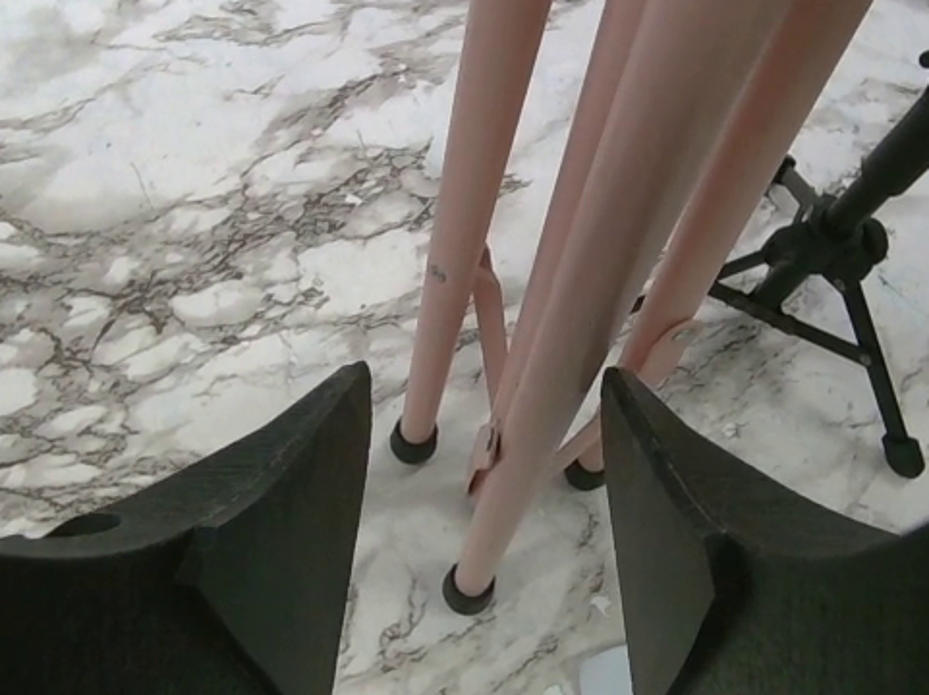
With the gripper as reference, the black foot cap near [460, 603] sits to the left.
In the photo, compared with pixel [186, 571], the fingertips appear higher.
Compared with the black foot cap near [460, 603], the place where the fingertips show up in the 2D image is higher.
